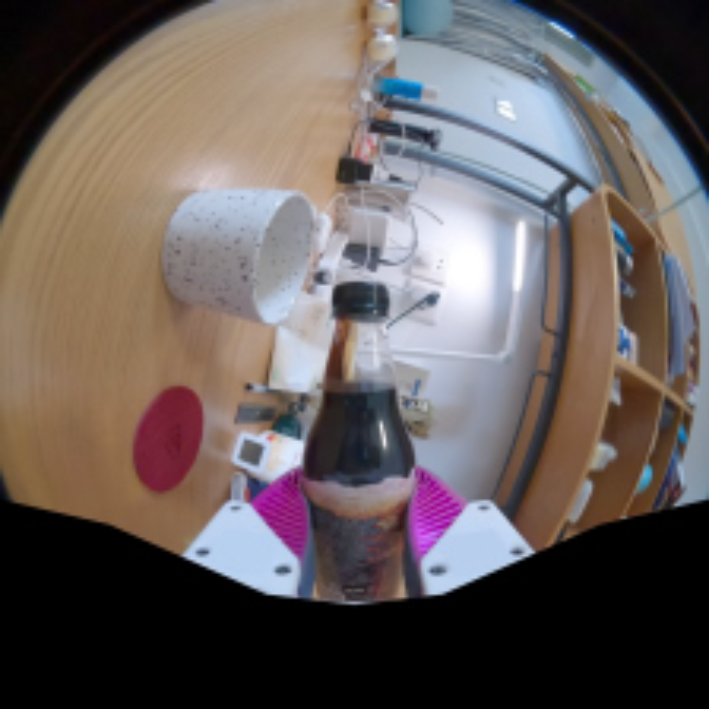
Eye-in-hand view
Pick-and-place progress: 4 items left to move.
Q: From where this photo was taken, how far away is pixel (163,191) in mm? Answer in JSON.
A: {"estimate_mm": 104}
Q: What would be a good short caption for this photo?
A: A robot gripper holds a bottle of dark drink near a speckled cup on a wooden table.
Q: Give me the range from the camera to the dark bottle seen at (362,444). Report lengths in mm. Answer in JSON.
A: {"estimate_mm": 97}
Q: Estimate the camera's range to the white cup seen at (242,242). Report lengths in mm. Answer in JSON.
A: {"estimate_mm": 114}
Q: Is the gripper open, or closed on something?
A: Closed on a bottle
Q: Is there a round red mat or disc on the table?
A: Yes, a flat round red disc is lying on the table.
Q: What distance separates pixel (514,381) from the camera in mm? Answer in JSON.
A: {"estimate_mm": 578}
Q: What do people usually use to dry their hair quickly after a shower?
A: A hair dryer
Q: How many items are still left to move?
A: 4 items
